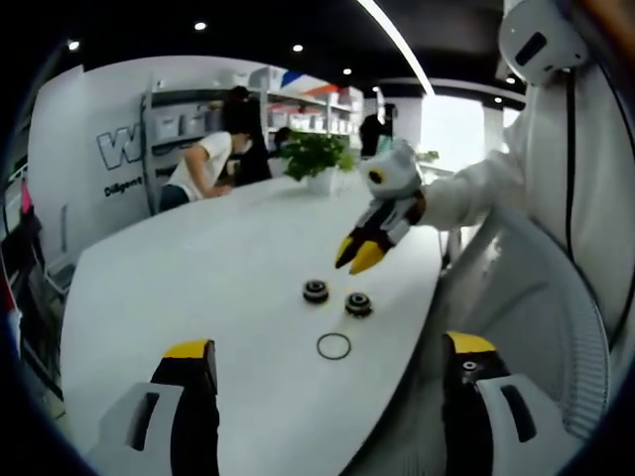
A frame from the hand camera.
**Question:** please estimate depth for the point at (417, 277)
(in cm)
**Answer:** 38 cm.

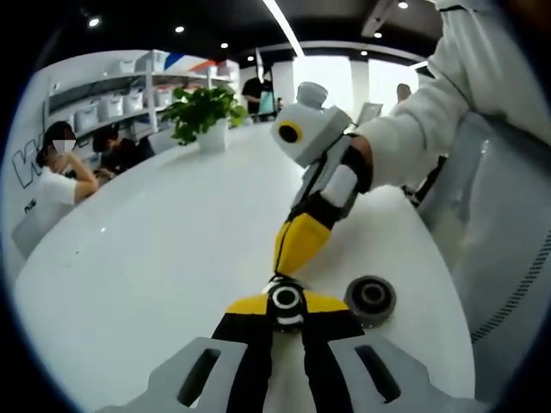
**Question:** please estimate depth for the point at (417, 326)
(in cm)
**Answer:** 9 cm.

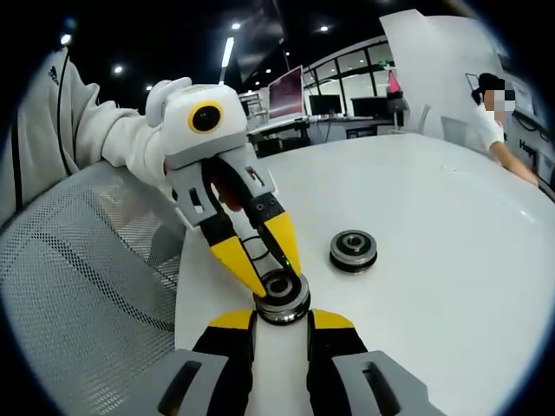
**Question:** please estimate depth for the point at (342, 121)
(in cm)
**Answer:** 177 cm.

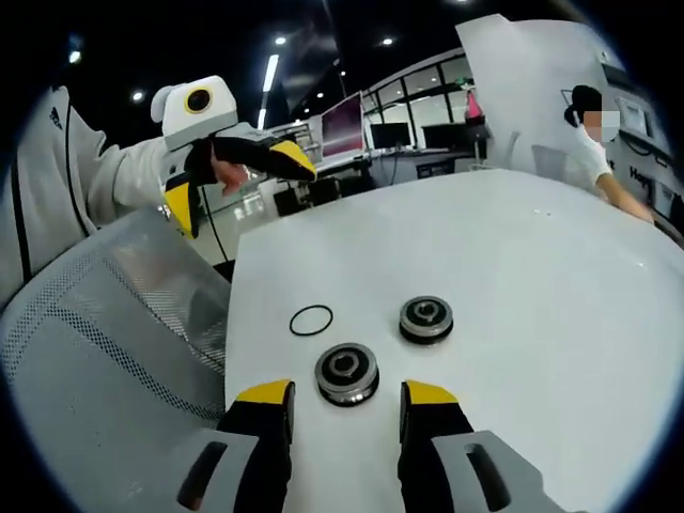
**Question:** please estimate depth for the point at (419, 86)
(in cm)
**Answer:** 252 cm.

